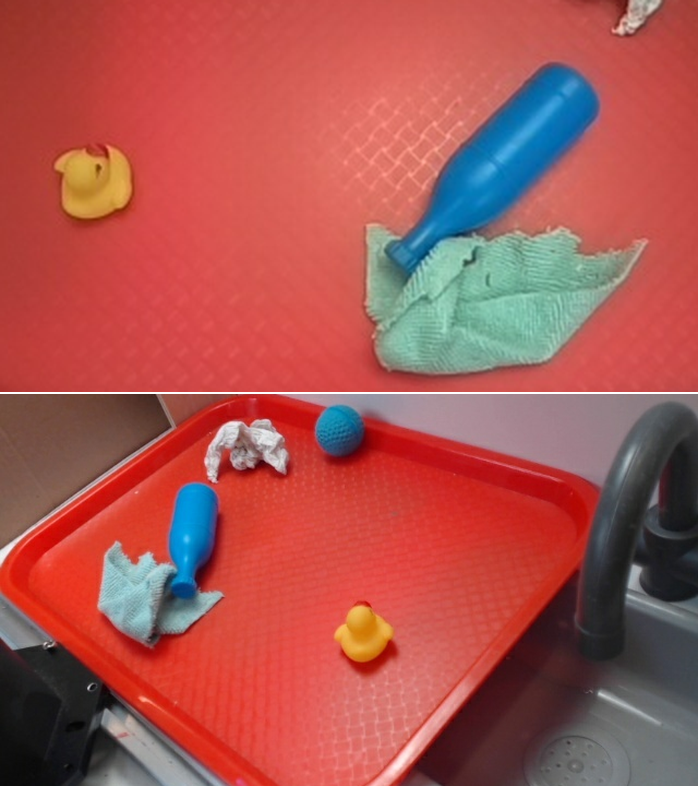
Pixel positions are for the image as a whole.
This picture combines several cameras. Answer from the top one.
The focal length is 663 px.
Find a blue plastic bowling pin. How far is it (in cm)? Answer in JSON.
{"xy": [498, 163], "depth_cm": 27.7}
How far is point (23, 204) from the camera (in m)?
0.300
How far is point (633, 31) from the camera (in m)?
0.313
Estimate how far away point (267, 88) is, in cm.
30.7
